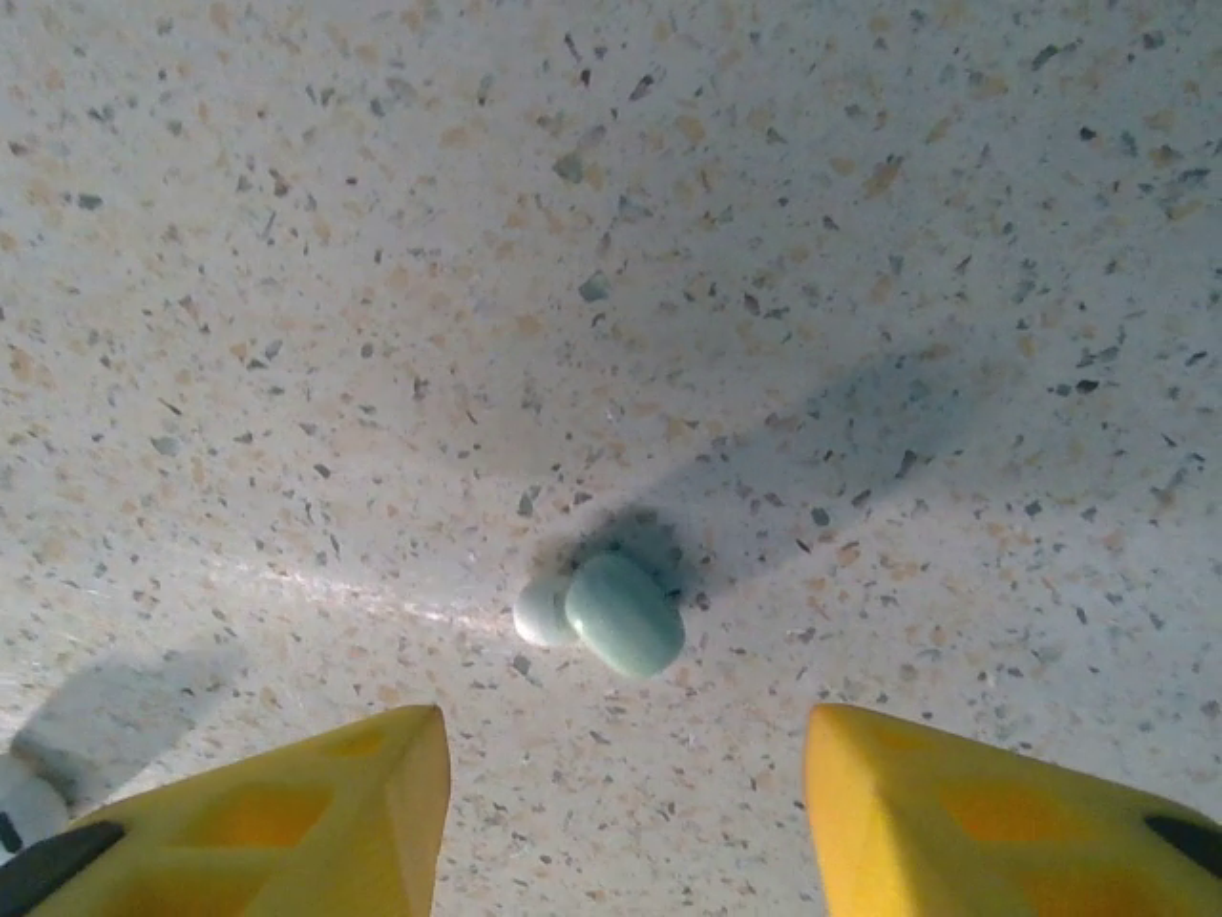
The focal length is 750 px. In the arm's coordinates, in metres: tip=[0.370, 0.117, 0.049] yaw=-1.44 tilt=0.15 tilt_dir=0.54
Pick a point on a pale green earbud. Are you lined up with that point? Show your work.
Pale green earbud: pixel (608, 612)
Spot straight below the gripper: (634, 632)
Gap right in the image ≈ -0.005 m
Gap up in the image ≈ 0.003 m
Image right, in the arm's axes = (cos(yaw), sin(yaw)) = (cos(-1.44), sin(-1.44)) = (0.130, -0.991)
Image up, in the arm's axes = (-sin(yaw), cos(yaw)) = (0.991, 0.130)
Move = gap right × image right + gap up × image up = -0.005 × (0.130, -0.991) + 0.003 × (0.991, 0.130) = (0.002, 0.005) m
Target = tip + move = (0.370, 0.117) + (0.002, 0.005) = (0.372, 0.122) m
Length of the move = √(0.002² + 0.005²) = 0.005 m
Lined up (within 0.02 m)? 0.005 < 0.02, so yes
